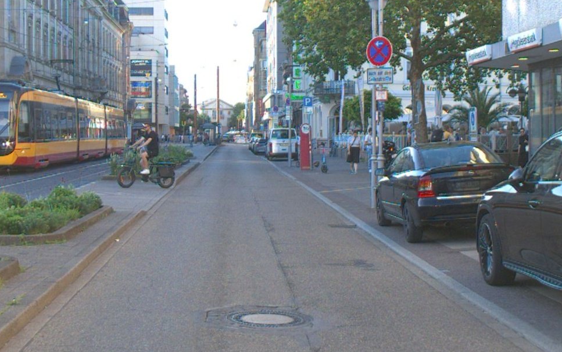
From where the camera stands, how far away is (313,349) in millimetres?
7044

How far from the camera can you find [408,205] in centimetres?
1444

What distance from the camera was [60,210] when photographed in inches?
608

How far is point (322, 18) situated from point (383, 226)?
70.0ft

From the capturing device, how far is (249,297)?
9.28 meters

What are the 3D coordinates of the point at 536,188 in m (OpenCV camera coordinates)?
(2.42, 0.12, 9.01)

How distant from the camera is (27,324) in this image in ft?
25.0

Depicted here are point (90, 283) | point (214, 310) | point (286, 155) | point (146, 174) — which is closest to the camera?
point (214, 310)

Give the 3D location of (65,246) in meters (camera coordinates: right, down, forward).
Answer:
(-2.77, 0.87, 12.01)

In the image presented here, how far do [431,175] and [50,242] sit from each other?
537 cm

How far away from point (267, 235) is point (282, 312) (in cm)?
648

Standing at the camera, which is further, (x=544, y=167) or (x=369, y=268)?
(x=369, y=268)

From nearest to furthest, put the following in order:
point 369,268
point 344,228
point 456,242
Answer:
1. point 369,268
2. point 456,242
3. point 344,228

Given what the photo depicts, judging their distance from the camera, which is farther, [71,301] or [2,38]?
[2,38]

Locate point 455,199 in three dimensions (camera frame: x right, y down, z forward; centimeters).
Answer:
(247, 32, 1344)

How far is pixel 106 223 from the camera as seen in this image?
50.4 ft

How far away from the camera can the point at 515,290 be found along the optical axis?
377 inches

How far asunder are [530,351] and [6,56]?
64.9 metres

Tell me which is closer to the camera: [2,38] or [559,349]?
[559,349]

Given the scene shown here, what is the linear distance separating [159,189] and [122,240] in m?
12.9

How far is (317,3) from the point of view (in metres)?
36.6

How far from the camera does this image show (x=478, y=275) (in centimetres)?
1073

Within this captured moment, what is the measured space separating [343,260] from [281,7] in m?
30.3
